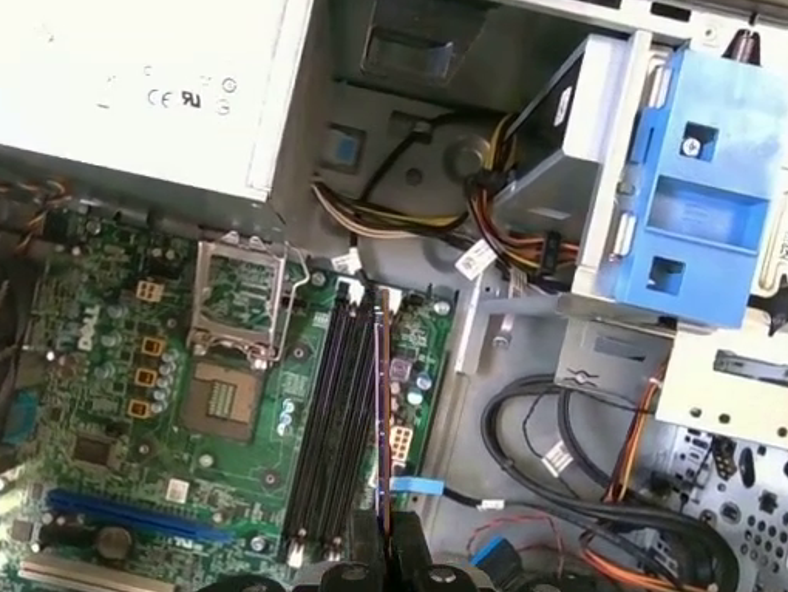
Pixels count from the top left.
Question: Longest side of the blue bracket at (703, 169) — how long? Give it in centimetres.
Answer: Approximately 8.2cm.

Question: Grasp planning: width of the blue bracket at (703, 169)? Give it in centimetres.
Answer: Approximately 4.5cm.

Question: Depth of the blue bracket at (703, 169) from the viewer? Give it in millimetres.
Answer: Approximately 191mm.

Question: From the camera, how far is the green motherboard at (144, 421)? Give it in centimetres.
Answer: Approximately 35.4cm.

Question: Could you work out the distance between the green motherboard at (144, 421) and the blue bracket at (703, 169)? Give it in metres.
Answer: Approximately 0.299m.

